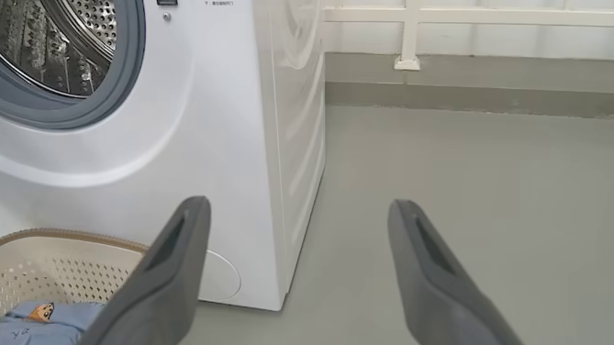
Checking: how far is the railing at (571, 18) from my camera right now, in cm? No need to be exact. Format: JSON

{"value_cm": 113}

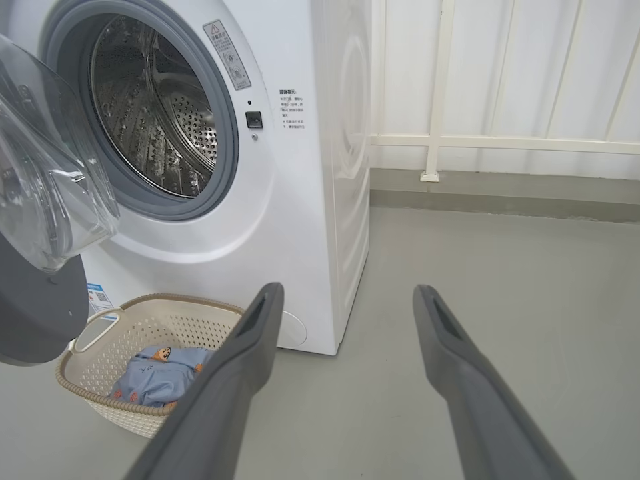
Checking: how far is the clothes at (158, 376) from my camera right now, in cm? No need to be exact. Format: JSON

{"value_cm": 53}

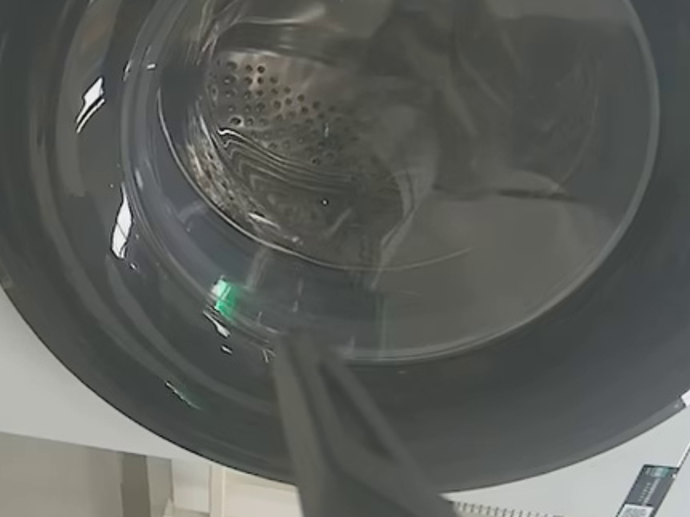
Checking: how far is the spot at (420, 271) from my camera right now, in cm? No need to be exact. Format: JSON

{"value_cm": 54}

